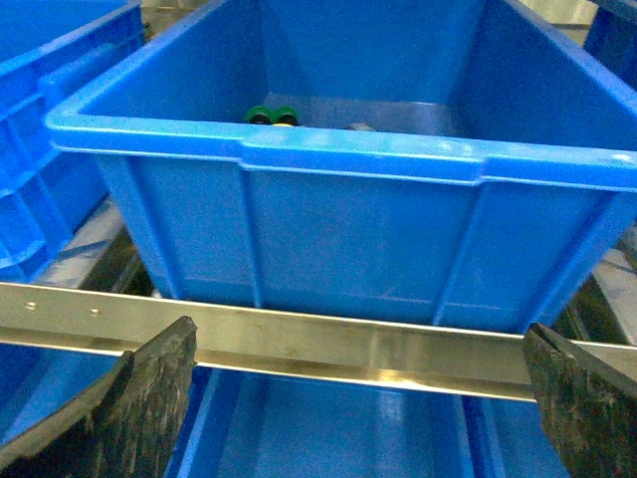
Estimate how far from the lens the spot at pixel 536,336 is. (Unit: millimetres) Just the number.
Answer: 95
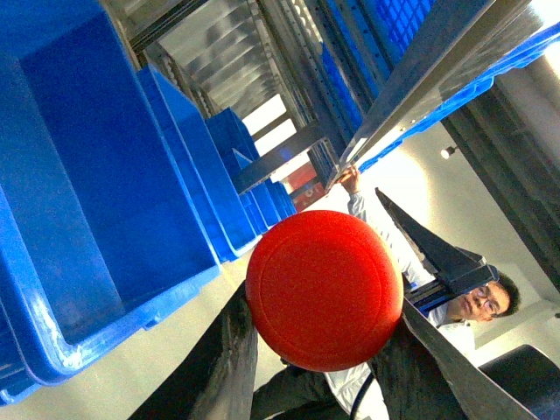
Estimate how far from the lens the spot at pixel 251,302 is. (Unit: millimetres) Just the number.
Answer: 82
